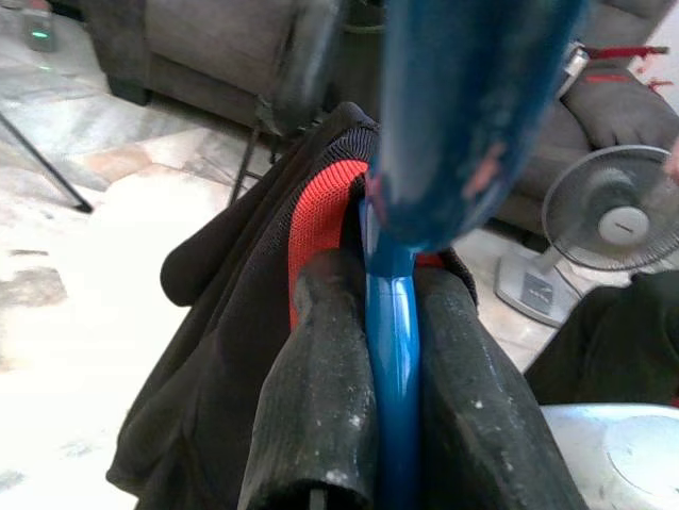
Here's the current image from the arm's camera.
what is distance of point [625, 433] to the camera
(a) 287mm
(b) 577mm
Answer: a
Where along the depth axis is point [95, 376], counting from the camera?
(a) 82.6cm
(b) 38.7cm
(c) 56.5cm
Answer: a
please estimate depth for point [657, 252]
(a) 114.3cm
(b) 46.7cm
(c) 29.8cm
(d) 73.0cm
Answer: a
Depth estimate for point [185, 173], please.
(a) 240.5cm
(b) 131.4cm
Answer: b
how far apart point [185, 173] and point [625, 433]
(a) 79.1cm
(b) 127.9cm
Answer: b
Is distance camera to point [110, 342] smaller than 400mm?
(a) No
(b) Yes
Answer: a
